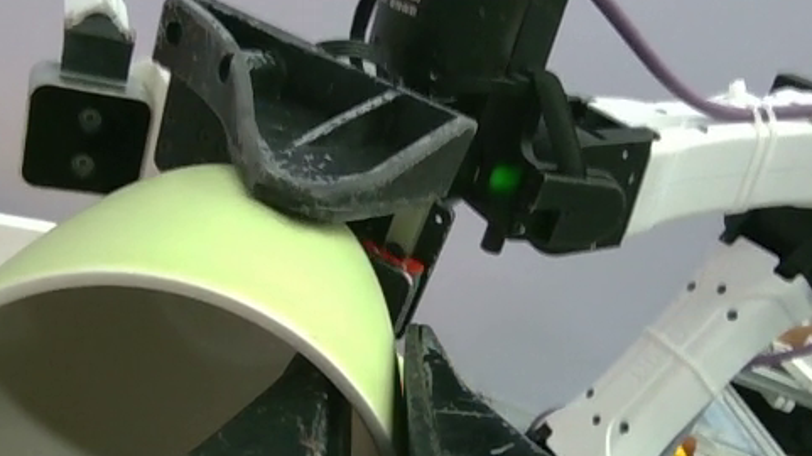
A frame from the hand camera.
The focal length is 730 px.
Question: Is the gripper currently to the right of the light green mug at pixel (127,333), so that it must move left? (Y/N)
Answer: Y

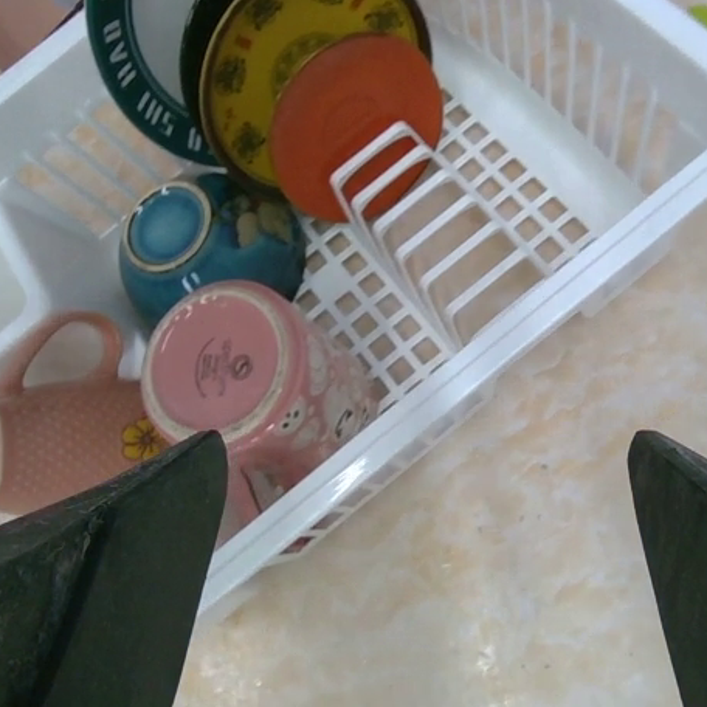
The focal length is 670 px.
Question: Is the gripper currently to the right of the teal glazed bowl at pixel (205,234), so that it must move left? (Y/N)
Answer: Y

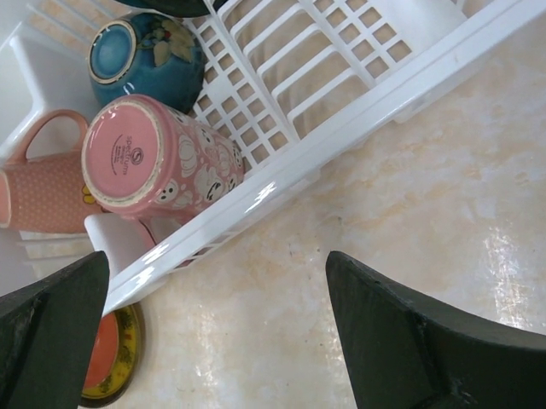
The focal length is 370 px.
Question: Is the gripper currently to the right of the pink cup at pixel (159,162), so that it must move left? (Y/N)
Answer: Y

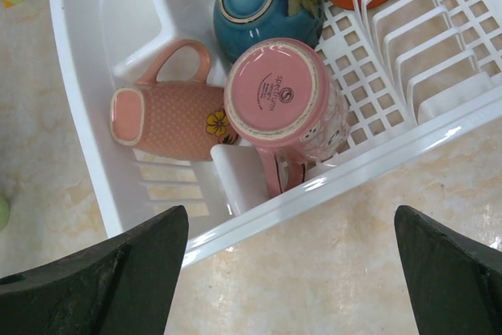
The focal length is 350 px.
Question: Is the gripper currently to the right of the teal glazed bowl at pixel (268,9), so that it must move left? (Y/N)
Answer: Y

